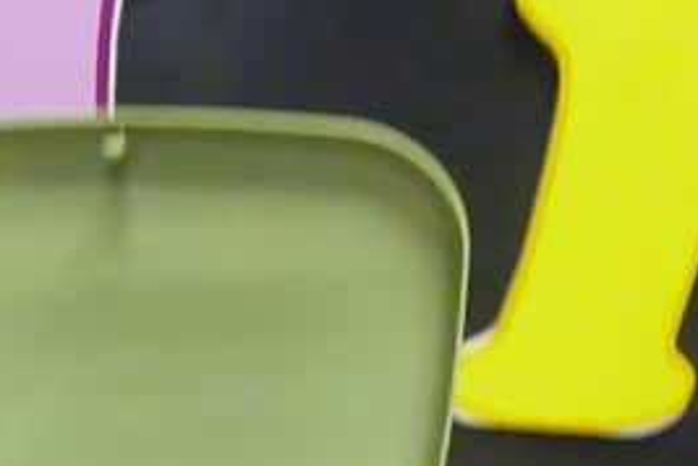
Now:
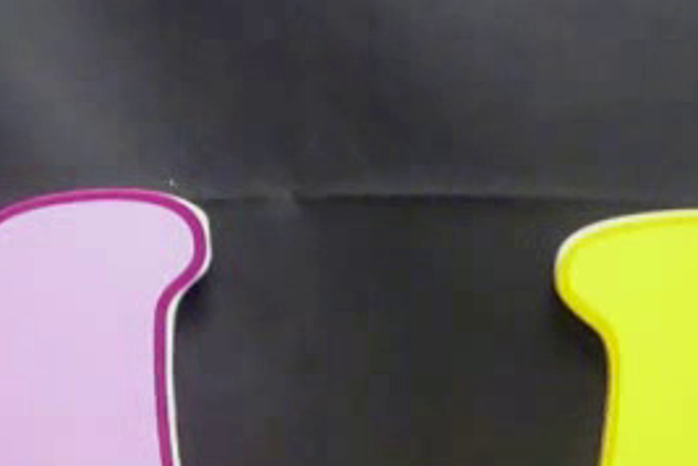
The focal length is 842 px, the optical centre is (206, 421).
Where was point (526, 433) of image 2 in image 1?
[467, 134]
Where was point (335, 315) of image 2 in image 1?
[289, 1]
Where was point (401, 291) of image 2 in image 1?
out of view
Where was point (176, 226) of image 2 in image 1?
out of view
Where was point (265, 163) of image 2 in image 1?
out of view
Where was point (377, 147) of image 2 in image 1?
out of view
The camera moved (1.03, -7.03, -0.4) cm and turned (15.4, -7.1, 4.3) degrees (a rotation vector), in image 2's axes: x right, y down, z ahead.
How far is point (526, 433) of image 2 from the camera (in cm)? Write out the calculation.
In image 1: (467, 134)
Lens distortion: too large to triangulate
Depth ~ 38.9 cm
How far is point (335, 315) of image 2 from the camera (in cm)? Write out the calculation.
In image 1: (289, 1)
Lens distortion: too large to triangulate
Depth ~ 39.0 cm
